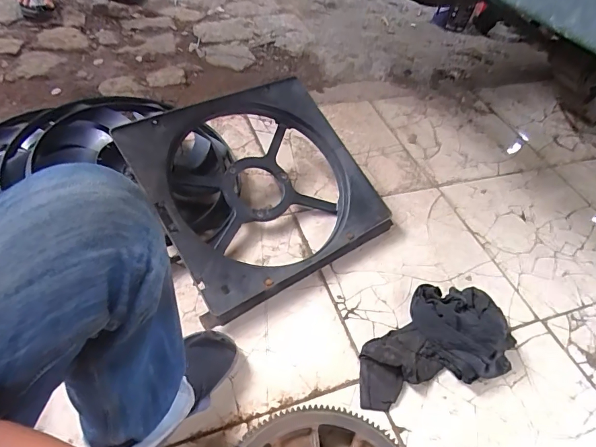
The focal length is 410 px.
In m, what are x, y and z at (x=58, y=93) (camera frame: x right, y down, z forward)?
(-0.655, -0.354, 1.123)

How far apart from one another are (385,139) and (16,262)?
104.8 cm

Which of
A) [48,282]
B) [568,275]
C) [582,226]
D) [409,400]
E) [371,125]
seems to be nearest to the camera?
[48,282]

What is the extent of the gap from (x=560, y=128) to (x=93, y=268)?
4.821ft

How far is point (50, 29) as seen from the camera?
1.26 metres

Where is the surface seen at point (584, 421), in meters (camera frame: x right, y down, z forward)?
(0.503, 0.349, 0.721)

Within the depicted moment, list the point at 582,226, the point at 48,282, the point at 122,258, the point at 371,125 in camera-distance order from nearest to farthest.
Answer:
1. the point at 48,282
2. the point at 122,258
3. the point at 582,226
4. the point at 371,125

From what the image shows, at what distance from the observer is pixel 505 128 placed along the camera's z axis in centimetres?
128.0

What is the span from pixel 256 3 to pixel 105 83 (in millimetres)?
774

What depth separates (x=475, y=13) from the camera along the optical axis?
5.675ft

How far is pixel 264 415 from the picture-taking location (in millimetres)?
649

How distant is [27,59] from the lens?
1.16 metres

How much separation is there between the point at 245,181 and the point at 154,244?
0.71 meters

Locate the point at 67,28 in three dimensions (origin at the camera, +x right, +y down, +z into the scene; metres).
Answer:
(-0.718, -0.607, 1.281)

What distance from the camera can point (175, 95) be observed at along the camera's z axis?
116.7 cm

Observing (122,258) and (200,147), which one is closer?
(122,258)

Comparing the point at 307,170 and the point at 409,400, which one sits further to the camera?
the point at 307,170

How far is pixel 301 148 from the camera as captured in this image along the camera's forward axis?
1122mm

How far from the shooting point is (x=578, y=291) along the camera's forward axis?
90.9cm

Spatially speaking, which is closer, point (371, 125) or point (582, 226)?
point (582, 226)

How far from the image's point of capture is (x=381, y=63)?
53.30 inches

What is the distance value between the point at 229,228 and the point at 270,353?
0.27 meters

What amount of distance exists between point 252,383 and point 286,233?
1.115 feet
